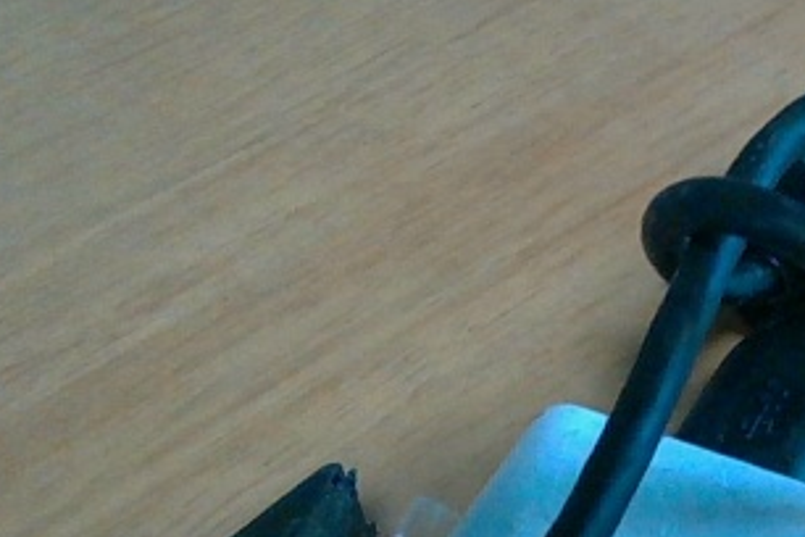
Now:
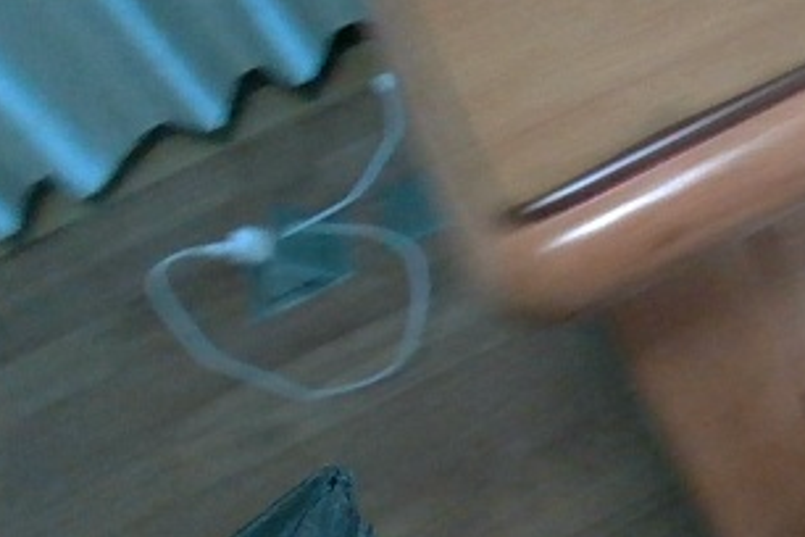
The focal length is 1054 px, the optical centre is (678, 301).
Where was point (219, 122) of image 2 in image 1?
out of view
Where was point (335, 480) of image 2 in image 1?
on the gripper
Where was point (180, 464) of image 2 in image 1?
out of view
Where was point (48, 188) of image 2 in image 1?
out of view
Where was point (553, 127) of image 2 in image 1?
out of view
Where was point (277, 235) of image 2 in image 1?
out of view
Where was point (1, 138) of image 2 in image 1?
out of view
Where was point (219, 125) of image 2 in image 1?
out of view
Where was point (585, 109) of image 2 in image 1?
out of view
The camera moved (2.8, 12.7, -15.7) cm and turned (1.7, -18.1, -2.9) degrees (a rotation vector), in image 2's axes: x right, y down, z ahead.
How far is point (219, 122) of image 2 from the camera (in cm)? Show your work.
Same point in image 1: out of view, so can't triangulate
Depth by eye ~ 142.2 cm
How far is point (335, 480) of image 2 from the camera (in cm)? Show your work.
Same point in image 1: it moves with the camera, so can't triangulate
Depth by eye ~ 10.0 cm
